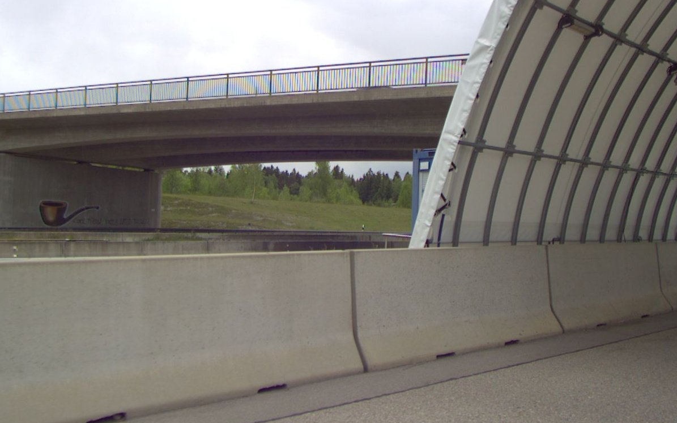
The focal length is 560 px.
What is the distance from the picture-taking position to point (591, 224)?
33.6ft

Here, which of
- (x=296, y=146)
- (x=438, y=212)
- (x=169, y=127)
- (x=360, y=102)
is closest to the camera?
(x=438, y=212)

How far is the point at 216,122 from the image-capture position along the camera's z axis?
30.0 meters

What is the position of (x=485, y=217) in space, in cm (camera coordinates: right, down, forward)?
(207, 9, 807)

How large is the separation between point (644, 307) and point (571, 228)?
63.6 inches

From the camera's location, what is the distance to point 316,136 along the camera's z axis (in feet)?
109

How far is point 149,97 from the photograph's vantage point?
2975 cm

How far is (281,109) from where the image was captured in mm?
27290

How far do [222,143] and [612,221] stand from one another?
28.6m

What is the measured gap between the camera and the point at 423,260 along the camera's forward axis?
6.28 metres

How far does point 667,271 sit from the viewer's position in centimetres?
1035

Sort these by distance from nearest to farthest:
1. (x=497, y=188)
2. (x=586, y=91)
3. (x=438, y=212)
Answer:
(x=438, y=212)
(x=497, y=188)
(x=586, y=91)

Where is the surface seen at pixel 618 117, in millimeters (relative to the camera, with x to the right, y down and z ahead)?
(4586, -1482, 9518)

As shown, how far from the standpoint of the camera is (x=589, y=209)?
9.92 meters

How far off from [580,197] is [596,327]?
2.46 meters

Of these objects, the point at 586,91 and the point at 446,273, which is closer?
the point at 446,273

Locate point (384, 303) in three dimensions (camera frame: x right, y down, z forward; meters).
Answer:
(0.47, 0.92, 5.84)

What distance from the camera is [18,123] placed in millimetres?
35517

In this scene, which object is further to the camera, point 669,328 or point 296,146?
point 296,146

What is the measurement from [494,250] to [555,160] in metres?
2.51

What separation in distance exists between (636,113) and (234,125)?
22654mm

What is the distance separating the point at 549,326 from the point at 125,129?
3030cm

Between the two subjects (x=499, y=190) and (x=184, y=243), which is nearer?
(x=499, y=190)
